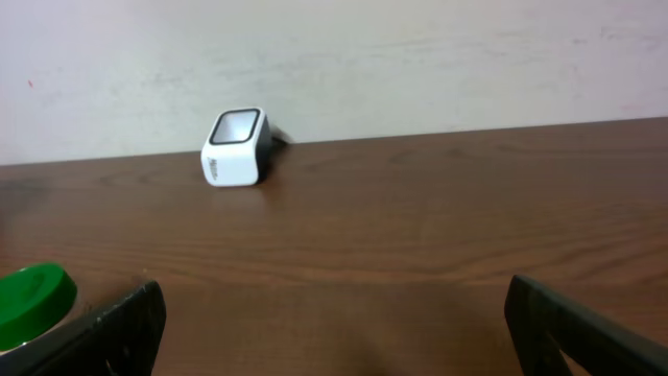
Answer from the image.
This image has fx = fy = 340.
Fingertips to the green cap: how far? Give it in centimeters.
I'd put it at 28 cm.

